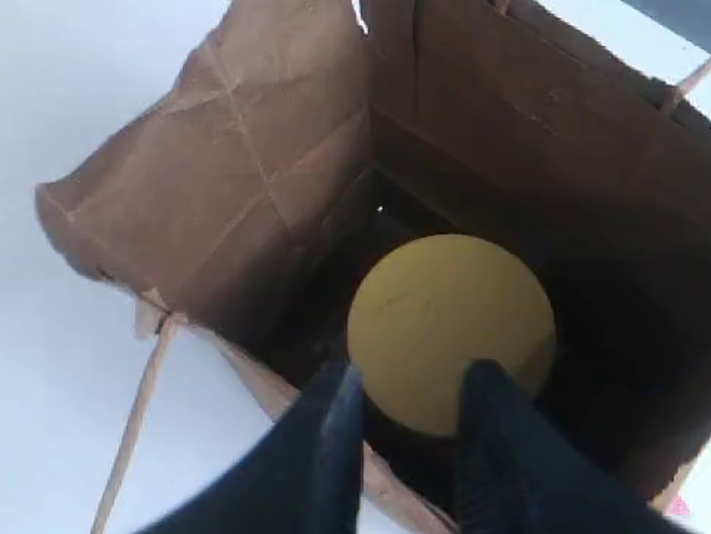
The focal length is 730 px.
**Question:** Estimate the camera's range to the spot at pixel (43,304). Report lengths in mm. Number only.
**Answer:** 517

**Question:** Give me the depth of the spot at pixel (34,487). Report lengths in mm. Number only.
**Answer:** 475

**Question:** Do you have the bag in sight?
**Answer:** yes

